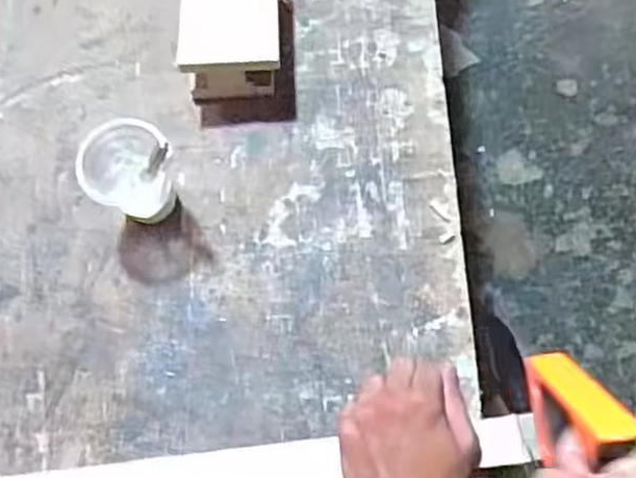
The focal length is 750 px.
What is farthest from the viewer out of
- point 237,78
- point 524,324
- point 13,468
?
point 524,324

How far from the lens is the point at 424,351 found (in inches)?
24.25

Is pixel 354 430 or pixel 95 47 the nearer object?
pixel 354 430

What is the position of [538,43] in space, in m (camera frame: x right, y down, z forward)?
(0.439, -0.389, 1.482)

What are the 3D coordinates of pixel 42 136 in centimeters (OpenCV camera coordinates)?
(-25.2, -9.3, 67.3)

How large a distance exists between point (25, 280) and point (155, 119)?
0.594 ft

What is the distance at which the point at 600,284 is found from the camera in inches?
54.05

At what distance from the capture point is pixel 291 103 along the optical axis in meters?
0.684

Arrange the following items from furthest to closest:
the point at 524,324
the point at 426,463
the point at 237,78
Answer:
1. the point at 524,324
2. the point at 237,78
3. the point at 426,463

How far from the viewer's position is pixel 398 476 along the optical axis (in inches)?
21.32

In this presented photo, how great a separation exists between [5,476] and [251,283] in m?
0.248

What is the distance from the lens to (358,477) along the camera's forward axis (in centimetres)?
55.9

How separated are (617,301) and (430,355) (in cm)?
87.4

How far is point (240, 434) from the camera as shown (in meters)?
0.607

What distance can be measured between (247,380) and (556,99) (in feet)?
3.509

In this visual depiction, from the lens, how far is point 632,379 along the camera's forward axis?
1.325 meters

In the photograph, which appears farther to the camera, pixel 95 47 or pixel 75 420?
pixel 95 47

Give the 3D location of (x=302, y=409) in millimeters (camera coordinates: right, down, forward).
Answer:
(-13, 139, 611)

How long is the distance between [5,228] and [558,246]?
1037mm

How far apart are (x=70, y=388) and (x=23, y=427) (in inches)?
1.85

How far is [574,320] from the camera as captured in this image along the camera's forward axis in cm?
135.9

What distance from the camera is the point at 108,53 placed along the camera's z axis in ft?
2.278

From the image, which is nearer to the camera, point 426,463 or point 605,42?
point 426,463
